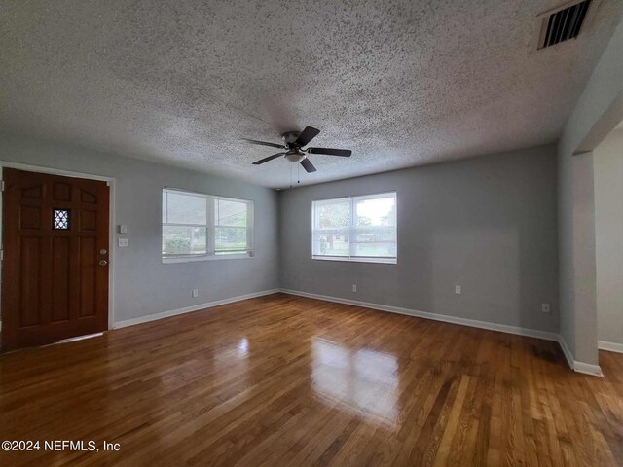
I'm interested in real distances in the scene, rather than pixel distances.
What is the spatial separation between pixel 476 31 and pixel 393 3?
58cm

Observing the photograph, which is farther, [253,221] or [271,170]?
[253,221]

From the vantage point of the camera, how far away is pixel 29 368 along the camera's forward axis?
2.57 m

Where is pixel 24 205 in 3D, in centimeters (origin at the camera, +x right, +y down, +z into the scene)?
(-342, -33, 306)

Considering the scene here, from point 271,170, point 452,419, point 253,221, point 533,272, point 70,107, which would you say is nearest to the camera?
point 452,419

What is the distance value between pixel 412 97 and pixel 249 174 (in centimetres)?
331

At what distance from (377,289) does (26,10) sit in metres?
4.85

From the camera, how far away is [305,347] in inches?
120

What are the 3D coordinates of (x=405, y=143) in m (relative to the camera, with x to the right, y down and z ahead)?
(1.21, -1.16, 3.30)

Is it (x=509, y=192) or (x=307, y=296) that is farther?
(x=307, y=296)

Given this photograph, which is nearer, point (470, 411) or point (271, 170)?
point (470, 411)

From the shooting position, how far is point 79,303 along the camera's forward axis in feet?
11.2

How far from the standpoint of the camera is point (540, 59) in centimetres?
174

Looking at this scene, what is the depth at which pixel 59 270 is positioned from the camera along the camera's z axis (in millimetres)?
3277

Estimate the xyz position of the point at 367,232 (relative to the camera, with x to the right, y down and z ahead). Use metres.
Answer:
(1.07, -0.03, 4.92)

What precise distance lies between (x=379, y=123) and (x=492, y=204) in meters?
2.23

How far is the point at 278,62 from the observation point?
5.83 feet

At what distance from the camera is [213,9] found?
1366mm

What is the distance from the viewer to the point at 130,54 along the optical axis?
171cm

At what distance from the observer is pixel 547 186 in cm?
332

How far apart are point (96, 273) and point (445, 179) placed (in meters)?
5.32

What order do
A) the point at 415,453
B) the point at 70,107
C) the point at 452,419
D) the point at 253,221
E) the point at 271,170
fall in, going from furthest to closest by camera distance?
1. the point at 253,221
2. the point at 271,170
3. the point at 70,107
4. the point at 452,419
5. the point at 415,453

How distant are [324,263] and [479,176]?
10.3 feet
